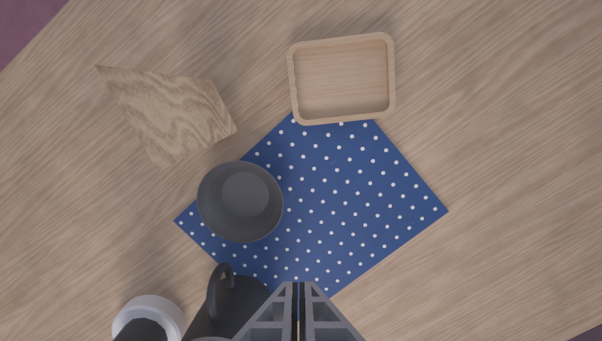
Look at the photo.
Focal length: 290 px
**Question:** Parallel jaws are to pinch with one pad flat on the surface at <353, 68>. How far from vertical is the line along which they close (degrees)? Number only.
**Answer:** 0

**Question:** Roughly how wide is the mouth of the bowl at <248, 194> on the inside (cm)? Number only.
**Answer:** 9.1

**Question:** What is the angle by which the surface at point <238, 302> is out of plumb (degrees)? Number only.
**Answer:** 3

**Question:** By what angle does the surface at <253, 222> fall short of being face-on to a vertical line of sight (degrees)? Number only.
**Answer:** 51

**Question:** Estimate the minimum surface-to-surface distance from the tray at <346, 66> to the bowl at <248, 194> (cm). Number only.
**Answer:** 5.9

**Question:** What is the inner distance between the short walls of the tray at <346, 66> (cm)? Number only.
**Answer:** 9.2

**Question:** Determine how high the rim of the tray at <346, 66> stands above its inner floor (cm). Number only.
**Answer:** 0.9

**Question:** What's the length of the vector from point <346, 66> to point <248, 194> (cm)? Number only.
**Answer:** 17.4

